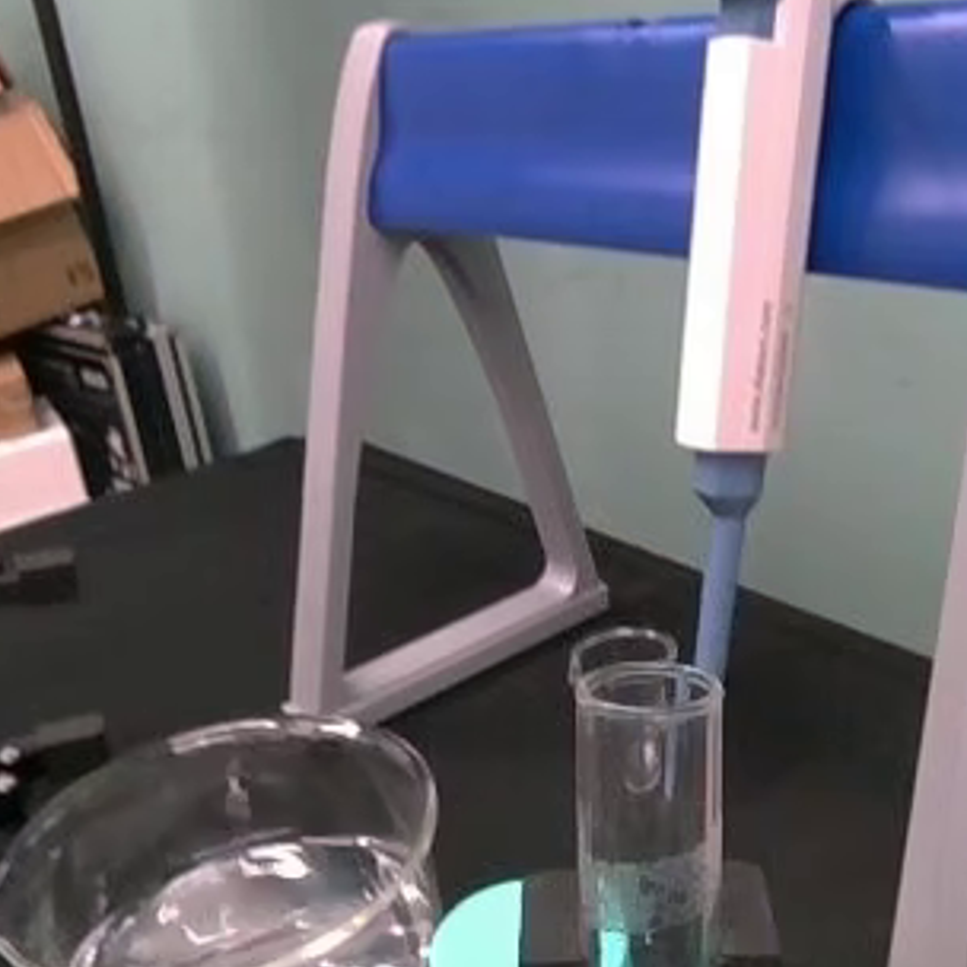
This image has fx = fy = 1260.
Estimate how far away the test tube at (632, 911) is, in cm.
15.4
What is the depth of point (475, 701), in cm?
54.0
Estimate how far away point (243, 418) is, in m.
1.733
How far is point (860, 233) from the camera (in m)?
0.315
